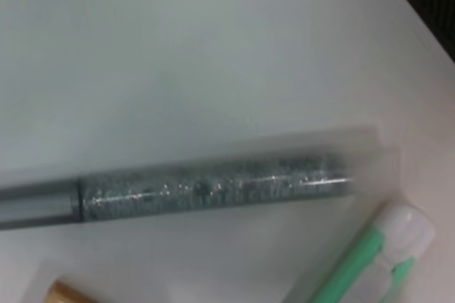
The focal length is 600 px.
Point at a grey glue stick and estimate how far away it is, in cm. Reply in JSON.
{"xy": [174, 193], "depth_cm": 18.7}
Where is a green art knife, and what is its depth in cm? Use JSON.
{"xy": [364, 267], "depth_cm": 18.2}
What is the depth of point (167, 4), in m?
0.202
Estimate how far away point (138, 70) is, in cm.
20.0
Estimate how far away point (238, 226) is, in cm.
19.4
